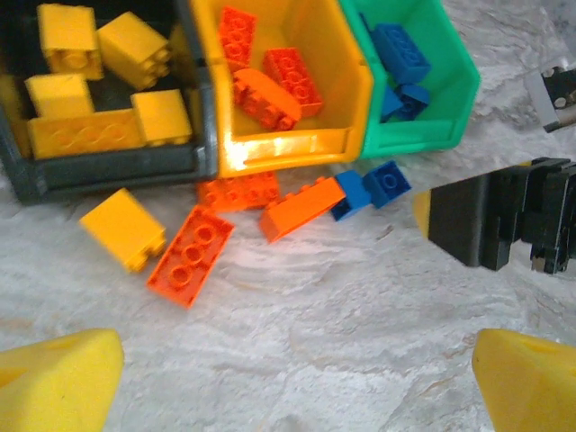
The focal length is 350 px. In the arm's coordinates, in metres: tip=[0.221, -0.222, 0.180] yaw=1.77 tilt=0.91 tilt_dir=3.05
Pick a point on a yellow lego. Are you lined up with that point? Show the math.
Yellow lego: at (121, 224)
Spot straight below the gripper: (212, 362)
Error right in the picture ≈ -0.067 m
Error up in the picture ≈ 0.078 m
Picture right, in the arm's axes = (cos(yaw), sin(yaw)) = (cos(1.77), sin(1.77)) = (-0.198, 0.980)
Picture up, in the arm's axes = (-sin(yaw), cos(yaw)) = (-0.980, -0.198)
Move = error right × picture right + error up × picture up = -0.067 × (-0.198, 0.980) + 0.078 × (-0.980, -0.198) = (-0.063, -0.081) m
Target = tip + move = (0.221, -0.222) + (-0.063, -0.081) = (0.158, -0.303) m
Length of the move = √((-0.063)² + (-0.081)²) = 0.103 m
Lined up (within 0.02 m)? 0.103 ≥ 0.02, so no
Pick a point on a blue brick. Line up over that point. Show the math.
Blue brick: at (384, 182)
Spot straight below the gripper: (212, 362)
Error right in the picture ≈ 0.132 m
Error up in the picture ≈ 0.148 m
Picture right, in the arm's axes = (cos(yaw), sin(yaw)) = (cos(1.77), sin(1.77)) = (-0.198, 0.980)
Picture up, in the arm's axes = (-sin(yaw), cos(yaw)) = (-0.980, -0.198)
Move = error right × picture right + error up × picture up = 0.132 × (-0.198, 0.980) + 0.148 × (-0.980, -0.198) = (-0.171, 0.100) m
Target = tip + move = (0.221, -0.222) + (-0.171, 0.100) = (0.050, -0.122) m
Length of the move = √((-0.171)² + 0.100²) = 0.198 m
Already lined up (within 0.02 m)? 0.198 ≥ 0.02, so no
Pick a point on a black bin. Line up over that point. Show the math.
Black bin: at (40, 180)
Spot straight below the gripper: (212, 362)
Error right in the picture ≈ -0.113 m
Error up in the picture ≈ 0.095 m
Picture right, in the arm's axes = (cos(yaw), sin(yaw)) = (cos(1.77), sin(1.77)) = (-0.198, 0.980)
Picture up, in the arm's axes = (-sin(yaw), cos(yaw)) = (-0.980, -0.198)
Move = error right × picture right + error up × picture up = -0.113 × (-0.198, 0.980) + 0.095 × (-0.980, -0.198) = (-0.071, -0.130) m
Target = tip + move = (0.221, -0.222) + (-0.071, -0.130) = (0.150, -0.352) m
Length of the move = √((-0.071)² + (-0.130)²) = 0.148 m
Already lined up (within 0.02 m)? 0.148 ≥ 0.02, so no
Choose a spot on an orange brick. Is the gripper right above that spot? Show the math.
Orange brick: at (284, 216)
Spot straight below the gripper: (212, 362)
Error right in the picture ≈ 0.038 m
Error up in the picture ≈ 0.098 m
Picture right, in the arm's axes = (cos(yaw), sin(yaw)) = (cos(1.77), sin(1.77)) = (-0.198, 0.980)
Picture up, in the arm's axes = (-sin(yaw), cos(yaw)) = (-0.980, -0.198)
Move = error right × picture right + error up × picture up = 0.038 × (-0.198, 0.980) + 0.098 × (-0.980, -0.198) = (-0.104, 0.018) m
Target = tip + move = (0.221, -0.222) + (-0.104, 0.018) = (0.117, -0.204) m
Length of the move = √((-0.104)² + 0.018²) = 0.106 m
Lined up (within 0.02 m)? 0.106 ≥ 0.02, so no
